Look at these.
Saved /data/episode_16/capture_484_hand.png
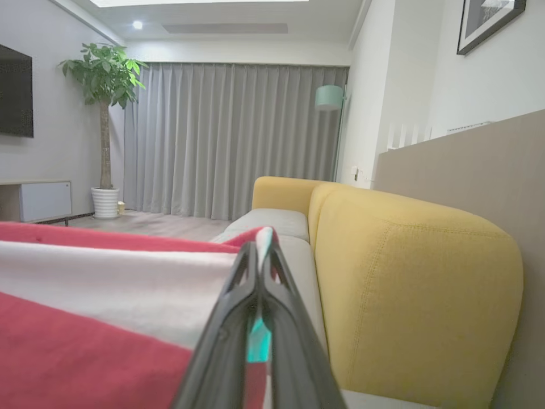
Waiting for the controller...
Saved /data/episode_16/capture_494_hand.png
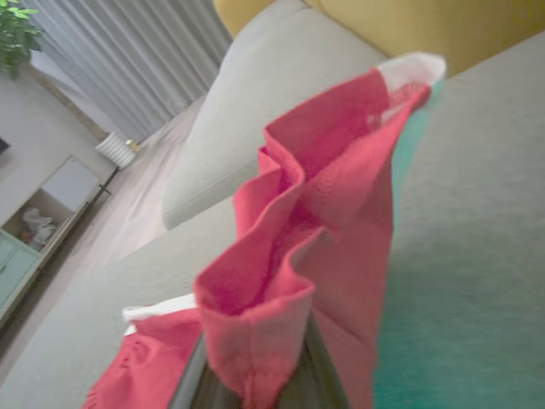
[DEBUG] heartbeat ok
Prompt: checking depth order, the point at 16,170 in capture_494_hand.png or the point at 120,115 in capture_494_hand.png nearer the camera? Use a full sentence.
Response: The point at 16,170 in capture_494_hand.png and the point at 120,115 in capture_494_hand.png differ in depth, and the closer of them is the point at 16,170 in capture_494_hand.png.

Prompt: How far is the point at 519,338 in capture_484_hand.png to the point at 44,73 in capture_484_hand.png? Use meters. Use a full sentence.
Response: A string stretched from the point at 519,338 in capture_484_hand.png to the point at 44,73 in capture_484_hand.png would measure 3.75 m.

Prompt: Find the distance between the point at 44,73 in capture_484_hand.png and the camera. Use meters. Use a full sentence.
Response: The point at 44,73 in capture_484_hand.png appears at a camera distance of 2.65 m.

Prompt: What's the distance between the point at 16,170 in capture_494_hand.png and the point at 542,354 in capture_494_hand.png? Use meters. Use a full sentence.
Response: The actual distance between the point at 16,170 in capture_494_hand.png and the point at 542,354 in capture_494_hand.png is close to 3.27 m.

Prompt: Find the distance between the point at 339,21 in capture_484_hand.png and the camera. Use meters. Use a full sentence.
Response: The depth of the point at 339,21 in capture_484_hand.png is 3.25 m.

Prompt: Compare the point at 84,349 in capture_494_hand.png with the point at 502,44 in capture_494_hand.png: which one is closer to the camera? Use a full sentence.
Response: Between the point at 84,349 in capture_494_hand.png and the point at 502,44 in capture_494_hand.png, the lens is nearest to the point at 84,349 in capture_494_hand.png.

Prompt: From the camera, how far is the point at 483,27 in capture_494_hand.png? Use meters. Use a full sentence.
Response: The distance between the camera and the point at 483,27 in capture_494_hand.png comes out to 0.36 m.

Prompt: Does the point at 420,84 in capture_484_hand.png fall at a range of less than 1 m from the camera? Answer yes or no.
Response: No.

